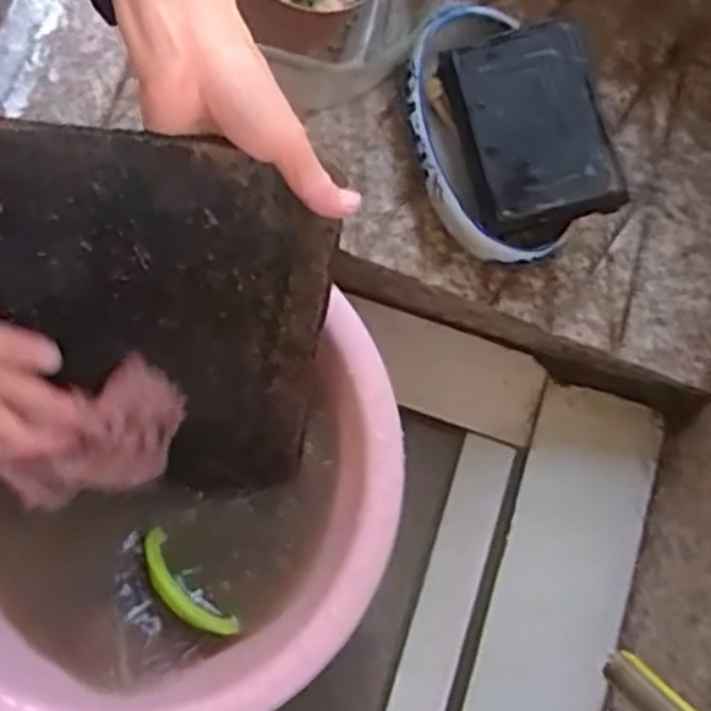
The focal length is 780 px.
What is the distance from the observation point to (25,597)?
518 mm

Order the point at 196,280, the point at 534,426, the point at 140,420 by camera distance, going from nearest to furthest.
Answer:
1. the point at 196,280
2. the point at 140,420
3. the point at 534,426

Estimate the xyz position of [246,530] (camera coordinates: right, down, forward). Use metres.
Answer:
(-0.078, 0.123, 0.546)

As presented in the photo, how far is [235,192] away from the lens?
41.2 cm

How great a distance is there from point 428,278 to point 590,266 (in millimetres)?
122

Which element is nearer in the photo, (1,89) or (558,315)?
(1,89)

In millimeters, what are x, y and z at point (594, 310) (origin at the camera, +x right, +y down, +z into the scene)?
(167, -32, 582)

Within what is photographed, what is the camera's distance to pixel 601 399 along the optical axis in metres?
0.651

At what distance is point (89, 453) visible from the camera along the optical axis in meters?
0.503

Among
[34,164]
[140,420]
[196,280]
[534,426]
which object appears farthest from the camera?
[534,426]

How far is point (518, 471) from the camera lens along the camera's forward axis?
63.7cm

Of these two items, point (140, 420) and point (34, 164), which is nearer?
point (34, 164)

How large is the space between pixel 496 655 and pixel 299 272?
14.00 inches

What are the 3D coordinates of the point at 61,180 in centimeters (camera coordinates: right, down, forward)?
(-15.5, -9.2, 39.7)

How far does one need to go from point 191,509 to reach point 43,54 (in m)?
0.330

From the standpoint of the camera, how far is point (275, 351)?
19.01 inches

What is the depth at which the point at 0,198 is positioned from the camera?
40.0 cm

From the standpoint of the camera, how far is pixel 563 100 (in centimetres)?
53.5

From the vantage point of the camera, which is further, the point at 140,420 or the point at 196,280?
the point at 140,420

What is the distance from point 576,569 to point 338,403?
0.240 meters

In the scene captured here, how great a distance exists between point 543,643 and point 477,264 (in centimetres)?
29.1

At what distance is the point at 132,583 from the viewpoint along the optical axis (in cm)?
51.4

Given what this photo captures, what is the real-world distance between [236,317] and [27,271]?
12.4cm
